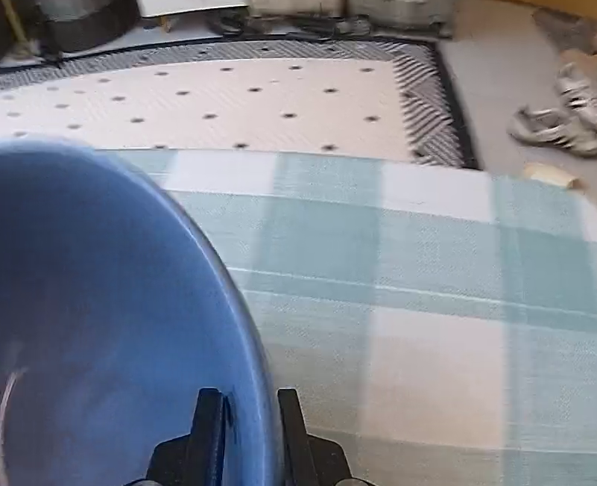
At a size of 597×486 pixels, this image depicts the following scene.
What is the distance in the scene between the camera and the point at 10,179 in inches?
4.89

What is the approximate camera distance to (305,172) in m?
0.313

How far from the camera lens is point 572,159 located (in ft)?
3.201

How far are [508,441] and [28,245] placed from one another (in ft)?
0.762

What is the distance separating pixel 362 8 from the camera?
4.266 ft

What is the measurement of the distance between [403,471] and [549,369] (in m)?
0.102

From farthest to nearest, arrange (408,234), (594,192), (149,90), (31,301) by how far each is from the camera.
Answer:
(149,90) > (594,192) > (408,234) > (31,301)

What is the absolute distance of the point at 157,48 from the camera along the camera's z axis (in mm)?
1367

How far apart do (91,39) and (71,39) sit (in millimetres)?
79

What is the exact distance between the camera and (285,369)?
227 millimetres

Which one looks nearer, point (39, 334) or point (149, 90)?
point (39, 334)

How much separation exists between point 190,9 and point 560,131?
3.849 feet

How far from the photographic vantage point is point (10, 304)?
0.150 meters

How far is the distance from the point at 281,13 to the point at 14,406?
56.67 inches

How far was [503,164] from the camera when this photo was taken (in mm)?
982

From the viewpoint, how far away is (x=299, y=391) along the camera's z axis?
0.219 meters

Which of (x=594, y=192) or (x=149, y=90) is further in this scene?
(x=149, y=90)

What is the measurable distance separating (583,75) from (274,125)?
42.81 inches

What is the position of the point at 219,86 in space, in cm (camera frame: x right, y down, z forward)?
(-20.8, -43.7, 119.9)

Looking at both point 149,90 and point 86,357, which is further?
point 149,90

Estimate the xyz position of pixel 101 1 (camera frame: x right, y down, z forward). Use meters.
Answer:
(-0.667, -0.887, 1.359)

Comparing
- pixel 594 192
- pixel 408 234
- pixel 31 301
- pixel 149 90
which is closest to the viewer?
pixel 31 301

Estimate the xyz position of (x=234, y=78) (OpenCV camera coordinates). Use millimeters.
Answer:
(-170, -465, 1220)
